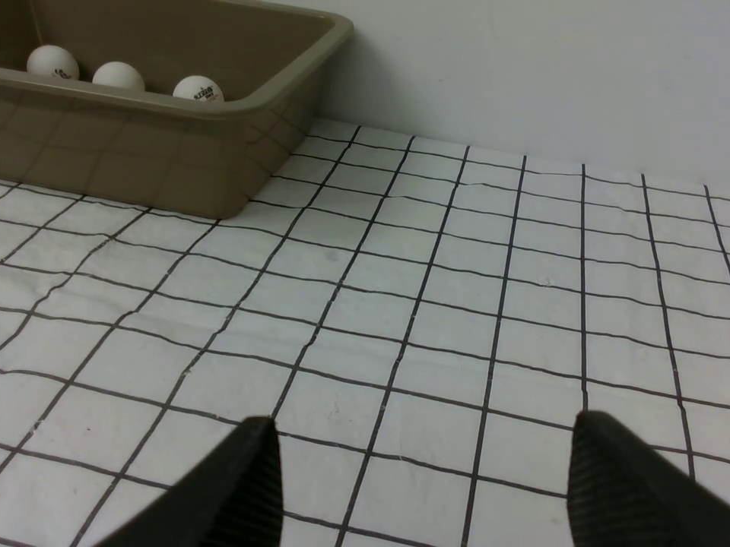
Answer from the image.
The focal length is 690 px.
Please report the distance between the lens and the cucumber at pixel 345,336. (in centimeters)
No cucumber visible.
Do you have the box in sight? Reply YES or NO.
YES.
